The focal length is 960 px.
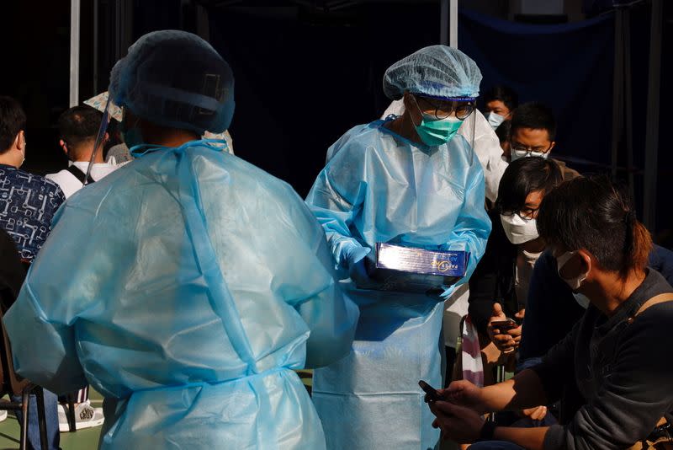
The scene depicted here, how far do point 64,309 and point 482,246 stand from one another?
63.7 inches

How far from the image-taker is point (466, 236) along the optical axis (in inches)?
120

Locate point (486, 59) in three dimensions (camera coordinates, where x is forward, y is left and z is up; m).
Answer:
(6.72, -1.05, 1.16)

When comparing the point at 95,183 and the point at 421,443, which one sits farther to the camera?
the point at 421,443

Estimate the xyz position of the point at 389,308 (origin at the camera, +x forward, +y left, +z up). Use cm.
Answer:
(297, -17, -26)

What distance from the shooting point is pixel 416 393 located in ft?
10.1

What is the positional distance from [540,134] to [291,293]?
254 centimetres

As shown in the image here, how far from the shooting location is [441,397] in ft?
7.37

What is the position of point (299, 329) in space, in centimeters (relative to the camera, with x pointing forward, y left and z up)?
(189, 7, -21)

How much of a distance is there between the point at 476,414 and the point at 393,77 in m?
1.29

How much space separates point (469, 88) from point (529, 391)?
1097 mm

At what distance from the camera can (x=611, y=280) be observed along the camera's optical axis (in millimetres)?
1946

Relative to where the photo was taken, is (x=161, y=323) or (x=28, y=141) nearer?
(x=161, y=323)

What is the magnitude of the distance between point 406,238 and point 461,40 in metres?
3.75

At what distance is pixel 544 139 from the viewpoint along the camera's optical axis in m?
4.20

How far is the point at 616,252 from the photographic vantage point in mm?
1923

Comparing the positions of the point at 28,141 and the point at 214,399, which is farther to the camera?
the point at 28,141

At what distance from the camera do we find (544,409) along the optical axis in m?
3.00

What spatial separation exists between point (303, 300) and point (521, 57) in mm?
5352

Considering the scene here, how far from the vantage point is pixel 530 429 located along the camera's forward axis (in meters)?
2.07

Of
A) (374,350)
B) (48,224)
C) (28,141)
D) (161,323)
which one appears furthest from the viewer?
(28,141)

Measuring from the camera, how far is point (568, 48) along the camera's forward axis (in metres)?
6.94

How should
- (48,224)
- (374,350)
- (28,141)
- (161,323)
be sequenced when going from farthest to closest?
(28,141) → (48,224) → (374,350) → (161,323)
